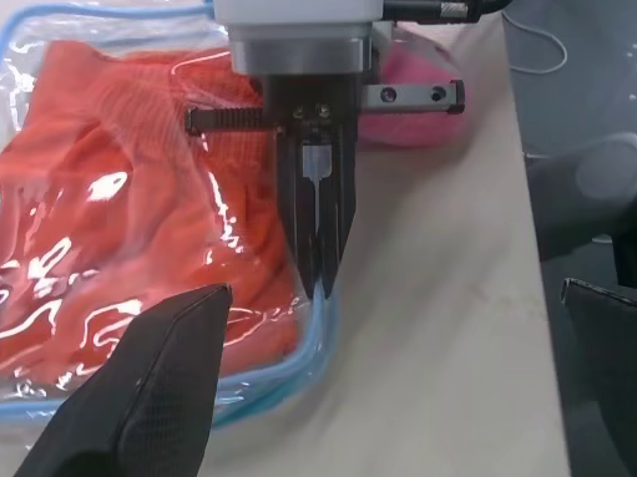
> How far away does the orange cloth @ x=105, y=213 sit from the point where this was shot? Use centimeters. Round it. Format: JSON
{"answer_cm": 23}
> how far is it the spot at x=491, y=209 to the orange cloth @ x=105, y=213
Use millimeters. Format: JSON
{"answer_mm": 202}
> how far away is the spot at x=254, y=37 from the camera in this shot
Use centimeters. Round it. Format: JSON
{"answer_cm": 16}
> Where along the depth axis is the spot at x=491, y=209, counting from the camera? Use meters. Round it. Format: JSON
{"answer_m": 0.28}
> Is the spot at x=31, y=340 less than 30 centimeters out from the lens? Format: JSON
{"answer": true}
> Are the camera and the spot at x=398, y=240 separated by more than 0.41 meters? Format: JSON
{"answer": false}
